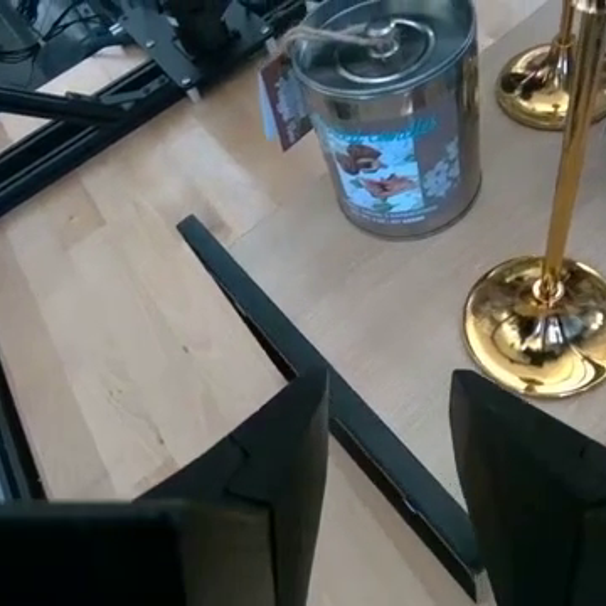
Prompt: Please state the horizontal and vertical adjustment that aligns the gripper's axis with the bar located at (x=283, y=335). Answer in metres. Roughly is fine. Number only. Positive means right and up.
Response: -0.04, -0.03

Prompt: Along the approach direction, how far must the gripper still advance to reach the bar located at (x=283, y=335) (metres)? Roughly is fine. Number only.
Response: 0.10

